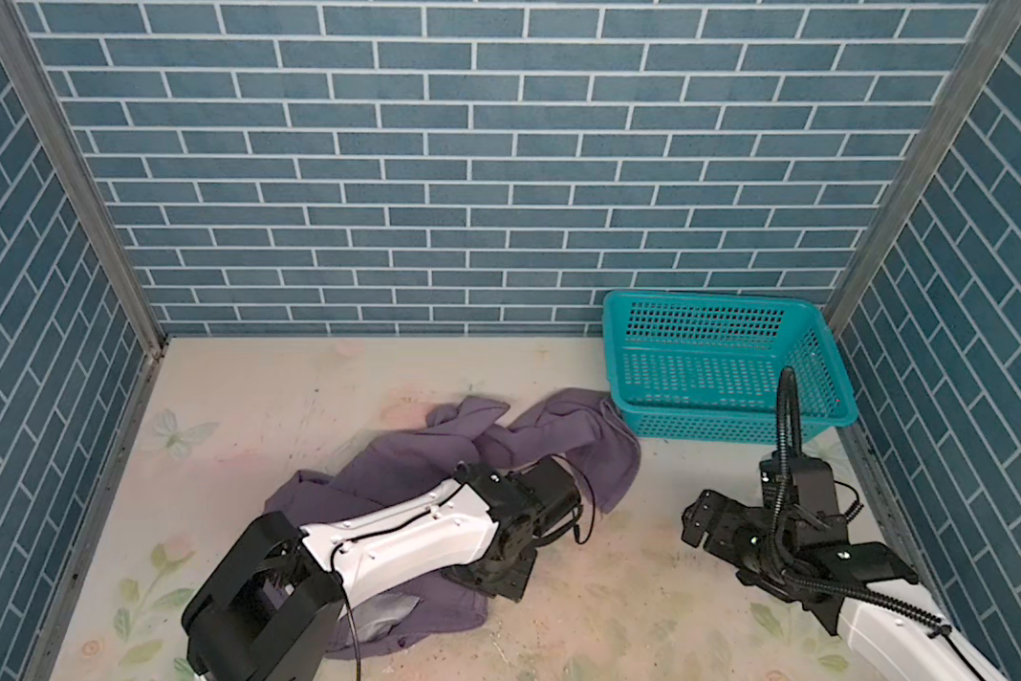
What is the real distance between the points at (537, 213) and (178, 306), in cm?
63.4
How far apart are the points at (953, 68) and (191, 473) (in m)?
1.187
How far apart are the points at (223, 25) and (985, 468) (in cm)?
110.3
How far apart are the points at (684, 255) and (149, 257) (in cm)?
86.3
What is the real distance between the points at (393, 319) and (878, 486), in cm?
83.5
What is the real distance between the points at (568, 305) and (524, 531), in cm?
63.6
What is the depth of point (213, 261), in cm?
114.1
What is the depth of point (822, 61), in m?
0.905
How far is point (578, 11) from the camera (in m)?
0.849
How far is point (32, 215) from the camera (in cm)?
92.6
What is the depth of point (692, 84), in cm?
92.4
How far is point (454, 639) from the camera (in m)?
0.892
